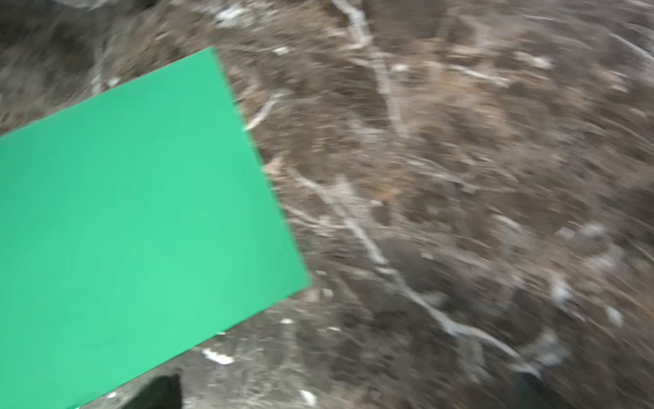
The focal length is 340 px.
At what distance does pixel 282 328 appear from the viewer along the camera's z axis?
0.678ft

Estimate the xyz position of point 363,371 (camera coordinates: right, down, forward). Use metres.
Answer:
(0.021, 0.088, 0.196)

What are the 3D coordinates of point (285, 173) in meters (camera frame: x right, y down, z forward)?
(-0.029, -0.020, 0.241)

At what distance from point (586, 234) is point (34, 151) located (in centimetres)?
38.9

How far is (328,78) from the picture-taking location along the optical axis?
0.27 metres

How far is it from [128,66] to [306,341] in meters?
0.25

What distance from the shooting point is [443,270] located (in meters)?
0.21

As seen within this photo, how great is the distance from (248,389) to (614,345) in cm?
20.9

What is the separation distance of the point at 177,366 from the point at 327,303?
0.302ft

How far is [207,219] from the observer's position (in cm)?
23.3

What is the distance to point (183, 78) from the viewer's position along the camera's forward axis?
0.901 feet

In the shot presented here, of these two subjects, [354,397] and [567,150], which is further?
[567,150]

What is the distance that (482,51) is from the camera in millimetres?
267

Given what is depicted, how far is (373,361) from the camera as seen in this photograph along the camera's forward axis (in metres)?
0.20

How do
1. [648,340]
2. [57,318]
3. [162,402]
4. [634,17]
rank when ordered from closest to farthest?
[162,402], [648,340], [57,318], [634,17]

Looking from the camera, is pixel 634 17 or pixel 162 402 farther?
pixel 634 17

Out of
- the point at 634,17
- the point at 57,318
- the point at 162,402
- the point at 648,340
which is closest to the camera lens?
the point at 162,402

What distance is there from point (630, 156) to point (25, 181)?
42.6cm

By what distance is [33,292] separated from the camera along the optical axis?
224mm

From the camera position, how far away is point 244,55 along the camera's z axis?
11.01 inches

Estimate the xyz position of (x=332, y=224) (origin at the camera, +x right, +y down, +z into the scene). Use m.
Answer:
(0.004, 0.012, 0.226)

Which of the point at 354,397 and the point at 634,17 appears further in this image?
the point at 634,17

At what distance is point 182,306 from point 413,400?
0.474 feet
